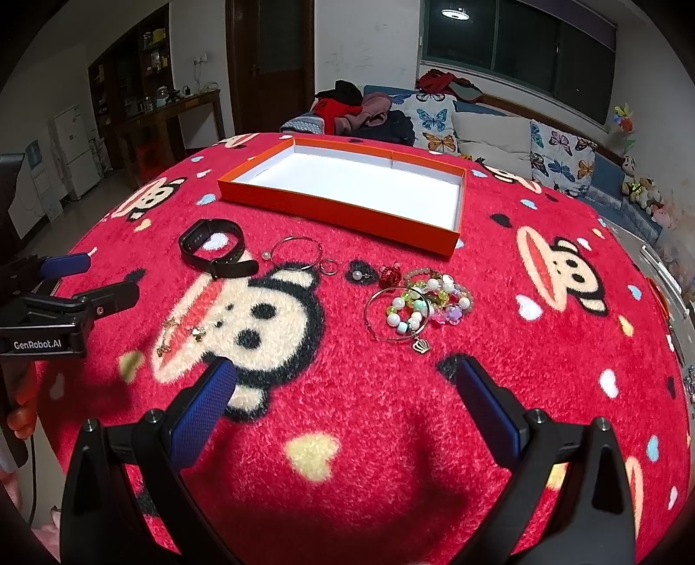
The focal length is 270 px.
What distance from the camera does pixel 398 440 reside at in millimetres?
134

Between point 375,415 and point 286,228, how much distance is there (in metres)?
0.204

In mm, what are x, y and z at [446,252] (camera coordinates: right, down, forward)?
(95, -30, 244)

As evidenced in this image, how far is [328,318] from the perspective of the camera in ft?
0.640

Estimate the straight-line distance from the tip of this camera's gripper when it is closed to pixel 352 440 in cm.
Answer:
5.4

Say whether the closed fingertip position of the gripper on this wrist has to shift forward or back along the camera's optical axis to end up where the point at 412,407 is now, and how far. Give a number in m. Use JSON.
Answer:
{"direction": "forward", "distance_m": 0.019}

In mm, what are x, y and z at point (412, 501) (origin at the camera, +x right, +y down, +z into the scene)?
(35, 119, 106)

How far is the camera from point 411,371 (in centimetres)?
16.7

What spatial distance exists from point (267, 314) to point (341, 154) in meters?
0.323

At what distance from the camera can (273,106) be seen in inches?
80.41

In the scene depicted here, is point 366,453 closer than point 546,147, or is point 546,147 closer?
point 366,453

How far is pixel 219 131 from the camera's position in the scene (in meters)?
2.129

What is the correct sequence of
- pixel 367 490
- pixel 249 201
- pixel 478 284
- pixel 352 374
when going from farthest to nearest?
1. pixel 249 201
2. pixel 478 284
3. pixel 352 374
4. pixel 367 490

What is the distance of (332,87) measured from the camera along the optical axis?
1688 millimetres

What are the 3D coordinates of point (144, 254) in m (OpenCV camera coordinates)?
(-0.242, -0.035, 0.247)

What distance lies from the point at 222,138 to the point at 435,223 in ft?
9.011

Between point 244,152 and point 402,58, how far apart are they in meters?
1.775

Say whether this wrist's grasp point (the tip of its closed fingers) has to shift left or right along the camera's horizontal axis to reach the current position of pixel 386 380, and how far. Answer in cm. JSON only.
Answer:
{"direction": "right", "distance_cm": 2.3}

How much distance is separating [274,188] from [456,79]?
1.985m

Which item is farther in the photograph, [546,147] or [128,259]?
[546,147]

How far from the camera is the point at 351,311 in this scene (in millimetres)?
201

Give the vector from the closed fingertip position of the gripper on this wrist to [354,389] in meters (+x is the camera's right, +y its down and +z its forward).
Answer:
(0.002, 0.029, 0.028)

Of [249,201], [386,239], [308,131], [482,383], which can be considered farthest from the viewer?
[308,131]

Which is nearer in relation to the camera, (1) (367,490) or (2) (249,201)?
(1) (367,490)

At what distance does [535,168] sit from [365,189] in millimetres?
1719

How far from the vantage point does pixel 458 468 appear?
0.118 meters

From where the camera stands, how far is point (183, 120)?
2.091 m
